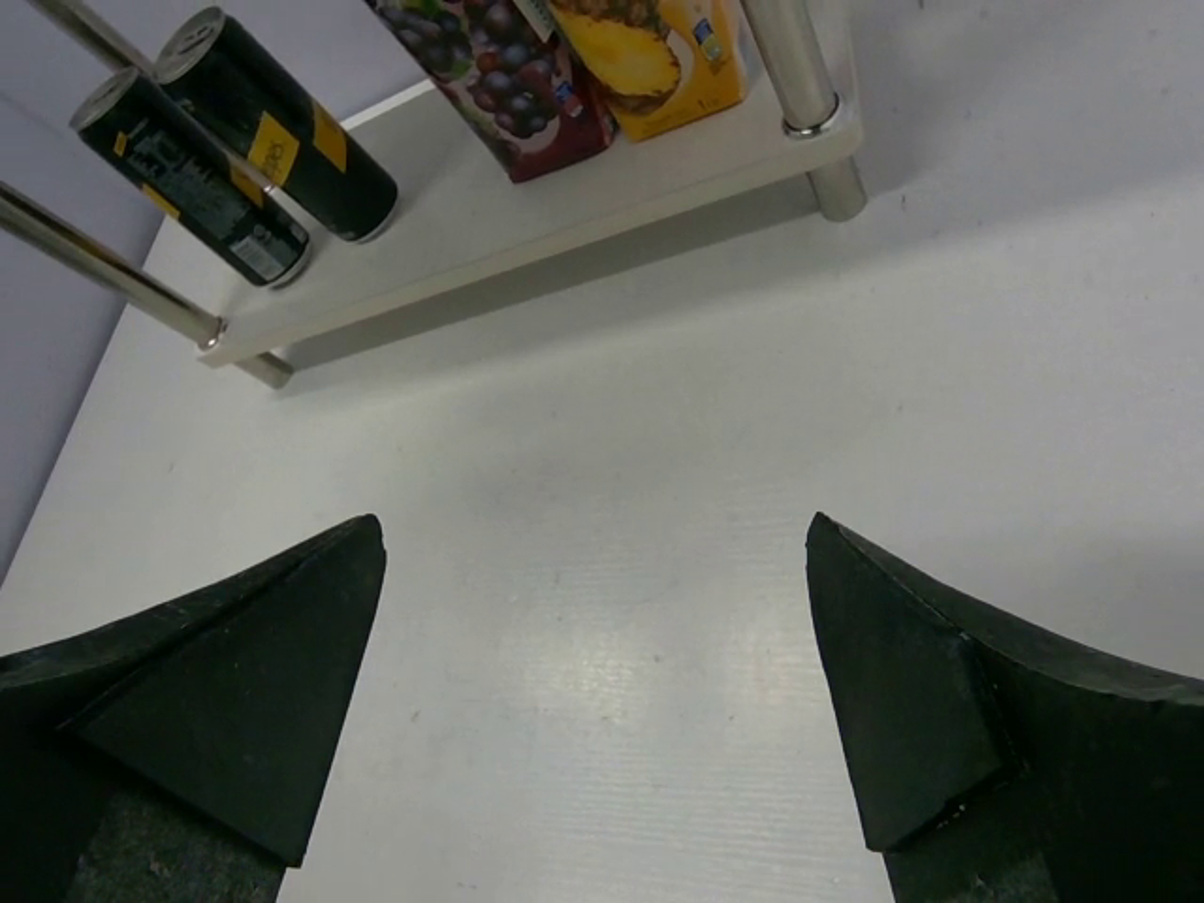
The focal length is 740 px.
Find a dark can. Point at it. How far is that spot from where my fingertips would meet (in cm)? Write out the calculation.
Where the fingertips would meet: pixel (590, 539), depth ≈ 14.9 cm
Dark can: pixel (219, 74), depth ≈ 39.6 cm
Forward = object depth − fingertip depth = 39.6 − 14.9 = 24.7 cm
Right of the fingertips ≈ -21.1 cm
Down from the fingertips ≈ -22.1 cm
Total distance = √(forward² + right² + down²) = √(24.7² + (-21.1)² + (-22.1)²) = 39.3 cm
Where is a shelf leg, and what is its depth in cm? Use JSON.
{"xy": [783, 29], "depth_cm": 31.0}
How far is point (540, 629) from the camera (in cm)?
38.4
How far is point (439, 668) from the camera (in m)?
0.405
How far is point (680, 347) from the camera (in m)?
0.418
